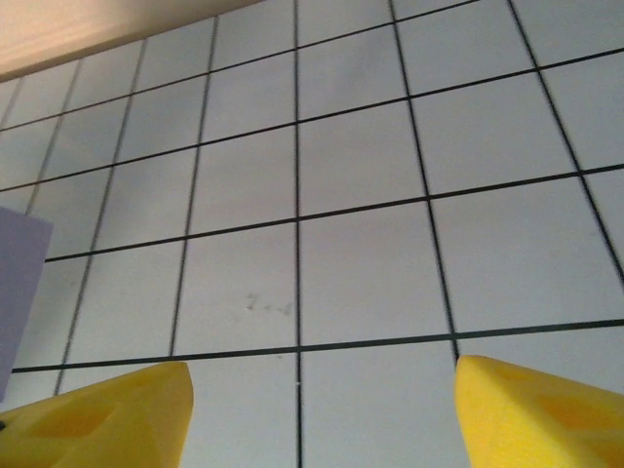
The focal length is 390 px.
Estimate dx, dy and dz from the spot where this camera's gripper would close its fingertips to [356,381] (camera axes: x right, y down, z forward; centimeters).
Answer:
(2.6, 5.5, 14.8)

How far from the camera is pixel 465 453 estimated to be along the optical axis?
209mm

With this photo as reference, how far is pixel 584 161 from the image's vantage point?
260 millimetres

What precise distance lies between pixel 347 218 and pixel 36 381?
0.926ft

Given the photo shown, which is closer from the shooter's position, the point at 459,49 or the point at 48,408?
the point at 48,408

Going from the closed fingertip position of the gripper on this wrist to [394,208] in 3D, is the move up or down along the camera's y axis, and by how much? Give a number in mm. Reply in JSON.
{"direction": "up", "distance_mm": 57}

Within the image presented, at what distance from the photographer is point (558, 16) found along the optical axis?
1.043 feet

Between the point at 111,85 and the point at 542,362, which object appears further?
the point at 111,85

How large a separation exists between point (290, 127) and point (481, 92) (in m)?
0.162

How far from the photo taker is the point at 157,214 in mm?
349

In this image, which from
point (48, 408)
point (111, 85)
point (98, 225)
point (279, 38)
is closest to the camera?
point (48, 408)

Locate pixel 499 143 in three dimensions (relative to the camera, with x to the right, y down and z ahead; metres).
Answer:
(0.139, -0.070, 0.283)

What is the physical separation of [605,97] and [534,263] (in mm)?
142

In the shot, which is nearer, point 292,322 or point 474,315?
point 474,315

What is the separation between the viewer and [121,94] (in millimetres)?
447

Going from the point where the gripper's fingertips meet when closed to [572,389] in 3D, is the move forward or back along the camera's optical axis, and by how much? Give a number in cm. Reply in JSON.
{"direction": "back", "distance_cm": 2.2}

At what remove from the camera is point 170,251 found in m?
0.326

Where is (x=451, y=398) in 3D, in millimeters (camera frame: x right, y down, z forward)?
(81, 93, 222)

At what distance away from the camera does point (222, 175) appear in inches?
13.64

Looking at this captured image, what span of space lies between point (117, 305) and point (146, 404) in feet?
0.912

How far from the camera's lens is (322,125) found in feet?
1.111

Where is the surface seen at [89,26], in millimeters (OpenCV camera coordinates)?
(-289, -274, 495)

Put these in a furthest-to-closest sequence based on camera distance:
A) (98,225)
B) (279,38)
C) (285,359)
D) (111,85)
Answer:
(111,85) → (279,38) → (98,225) → (285,359)

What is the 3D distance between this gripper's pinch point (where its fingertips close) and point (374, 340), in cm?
16.3

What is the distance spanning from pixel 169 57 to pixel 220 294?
0.317 metres

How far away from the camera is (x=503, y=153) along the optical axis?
279mm

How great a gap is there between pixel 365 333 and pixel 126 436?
20.0 centimetres
